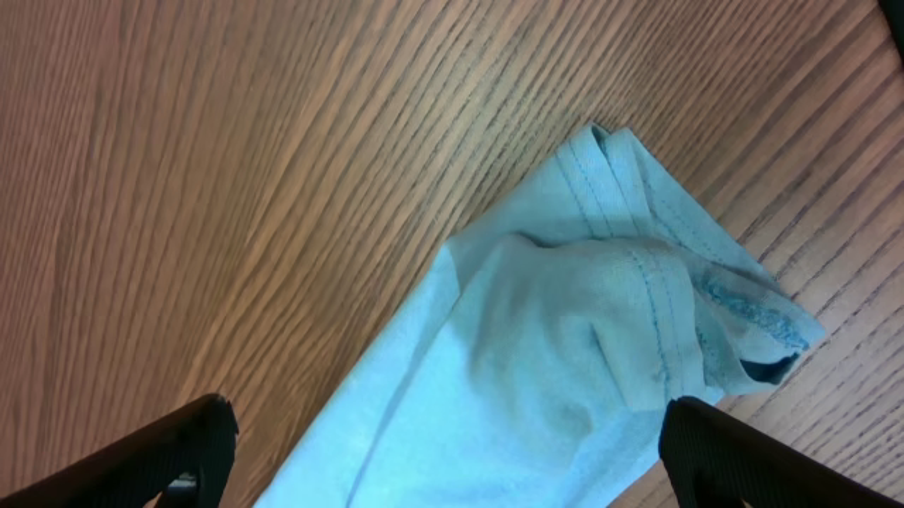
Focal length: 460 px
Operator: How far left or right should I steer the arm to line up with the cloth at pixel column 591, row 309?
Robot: Just about 49 millimeters to the right.
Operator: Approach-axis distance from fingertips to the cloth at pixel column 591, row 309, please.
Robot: The cloth at pixel column 591, row 309 is 65 millimeters ahead.
